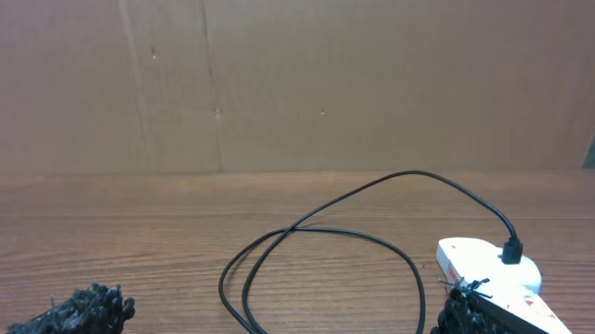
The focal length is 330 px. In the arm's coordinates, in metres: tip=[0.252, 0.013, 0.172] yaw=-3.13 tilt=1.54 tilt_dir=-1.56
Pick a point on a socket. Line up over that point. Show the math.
Socket: at (487, 267)
Where the gripper would land: below the picture
Gap right in the picture: about 0.169 m
Gap up in the picture: about 0.153 m
Picture right, in the arm's axes = (cos(yaw), sin(yaw)) = (cos(-3.13), sin(-3.13)) = (-1.000, -0.012)
Picture up, in the arm's axes = (-sin(yaw), cos(yaw)) = (0.012, -1.000)
Move = gap right * picture right + gap up * picture up = 0.169 * (-1.000, -0.012) + 0.153 * (0.012, -1.000) = (-0.167, -0.155) m
Goal = tip + move = (0.252, 0.013) + (-0.167, -0.155) = (0.085, -0.142) m
Length of the move = sqrt((-0.167)^2 + (-0.155)^2) = 0.228 m
Lined up before moving (within 0.02 m)? 0.228 >= 0.02, so no
